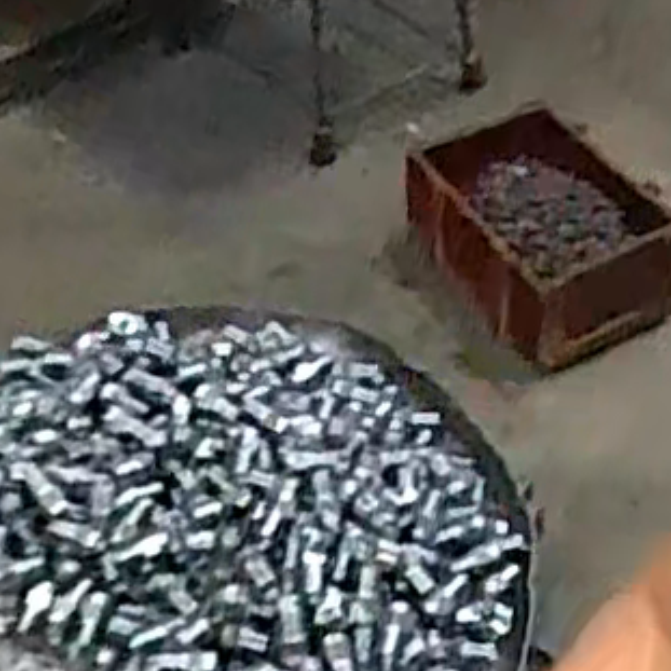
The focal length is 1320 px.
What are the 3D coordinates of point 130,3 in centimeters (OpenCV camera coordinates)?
(-38.9, -63.3, 252.3)

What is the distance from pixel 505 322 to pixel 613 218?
207 mm

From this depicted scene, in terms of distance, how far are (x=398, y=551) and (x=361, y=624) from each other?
0.150 feet

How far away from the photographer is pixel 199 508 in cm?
75.5

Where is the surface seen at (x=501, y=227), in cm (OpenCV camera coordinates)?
(22.9, -14.8, 180.4)

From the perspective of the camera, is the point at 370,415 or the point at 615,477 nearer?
the point at 370,415

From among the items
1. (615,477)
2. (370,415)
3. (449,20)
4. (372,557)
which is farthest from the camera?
(449,20)

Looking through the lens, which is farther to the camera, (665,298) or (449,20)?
(449,20)

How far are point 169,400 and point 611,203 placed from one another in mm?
1147

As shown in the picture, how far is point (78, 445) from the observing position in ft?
2.543

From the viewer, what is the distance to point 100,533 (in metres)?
0.751

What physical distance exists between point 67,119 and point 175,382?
1776 mm

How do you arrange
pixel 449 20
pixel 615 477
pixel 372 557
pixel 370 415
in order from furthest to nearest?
pixel 449 20 → pixel 615 477 → pixel 370 415 → pixel 372 557

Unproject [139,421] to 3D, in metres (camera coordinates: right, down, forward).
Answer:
(-0.115, 0.051, 0.787)

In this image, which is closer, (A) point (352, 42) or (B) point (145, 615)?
(B) point (145, 615)

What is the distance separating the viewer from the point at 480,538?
736 mm

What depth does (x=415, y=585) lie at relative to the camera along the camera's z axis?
702 mm

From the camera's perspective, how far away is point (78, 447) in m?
0.775

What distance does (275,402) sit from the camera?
80.6 cm

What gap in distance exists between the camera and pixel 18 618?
73.5 centimetres

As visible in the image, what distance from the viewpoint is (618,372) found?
5.724ft

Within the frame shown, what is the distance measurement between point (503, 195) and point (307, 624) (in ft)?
4.001

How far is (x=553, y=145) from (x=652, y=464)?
0.493 m
